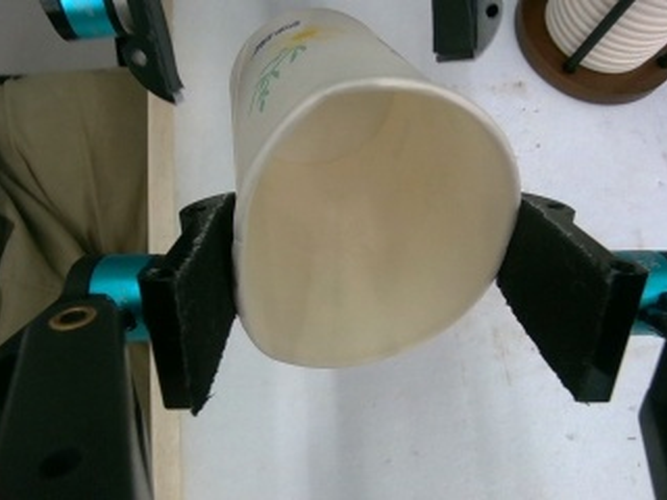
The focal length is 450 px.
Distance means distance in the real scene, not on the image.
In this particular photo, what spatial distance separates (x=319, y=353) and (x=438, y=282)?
34mm

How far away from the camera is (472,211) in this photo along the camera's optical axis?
101mm

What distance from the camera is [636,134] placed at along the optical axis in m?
0.280

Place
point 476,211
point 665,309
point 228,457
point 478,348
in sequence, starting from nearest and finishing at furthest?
point 665,309, point 476,211, point 228,457, point 478,348

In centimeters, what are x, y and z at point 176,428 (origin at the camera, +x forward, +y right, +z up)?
(21.4, -7.4, -8.5)

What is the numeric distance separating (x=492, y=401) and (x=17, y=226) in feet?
1.041

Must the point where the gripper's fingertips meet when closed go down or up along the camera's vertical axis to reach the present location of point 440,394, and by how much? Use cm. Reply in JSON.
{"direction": "down", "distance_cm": 6.7}

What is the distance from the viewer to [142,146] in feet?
1.173

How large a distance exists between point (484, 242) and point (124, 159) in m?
0.327

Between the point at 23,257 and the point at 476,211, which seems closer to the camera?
the point at 476,211

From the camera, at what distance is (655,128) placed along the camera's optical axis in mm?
282

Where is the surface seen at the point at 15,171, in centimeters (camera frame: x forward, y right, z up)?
(33.4, -23.6, 5.8)

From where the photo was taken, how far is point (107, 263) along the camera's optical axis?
81mm

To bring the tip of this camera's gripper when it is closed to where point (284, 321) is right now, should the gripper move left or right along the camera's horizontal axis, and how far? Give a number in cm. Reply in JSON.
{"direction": "left", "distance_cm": 2.0}

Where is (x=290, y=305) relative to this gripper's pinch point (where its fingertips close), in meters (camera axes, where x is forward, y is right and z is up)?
(-0.008, -0.019, -0.006)

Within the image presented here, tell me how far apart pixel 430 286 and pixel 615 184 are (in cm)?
21.9

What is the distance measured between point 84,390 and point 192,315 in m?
0.022

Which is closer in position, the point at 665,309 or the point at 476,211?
the point at 665,309

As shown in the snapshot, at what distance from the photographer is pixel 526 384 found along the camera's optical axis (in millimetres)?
233

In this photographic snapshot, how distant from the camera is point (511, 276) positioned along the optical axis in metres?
0.100

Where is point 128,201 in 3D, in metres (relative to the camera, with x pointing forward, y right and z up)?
(0.352, -0.159, 0.038)

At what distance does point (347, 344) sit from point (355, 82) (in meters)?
0.060

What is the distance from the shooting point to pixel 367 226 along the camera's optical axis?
130mm

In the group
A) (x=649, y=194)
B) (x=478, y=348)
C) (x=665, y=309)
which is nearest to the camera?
(x=665, y=309)

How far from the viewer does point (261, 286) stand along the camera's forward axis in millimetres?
98

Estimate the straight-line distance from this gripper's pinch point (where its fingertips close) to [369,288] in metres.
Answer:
0.007

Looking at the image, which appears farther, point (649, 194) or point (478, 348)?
point (649, 194)
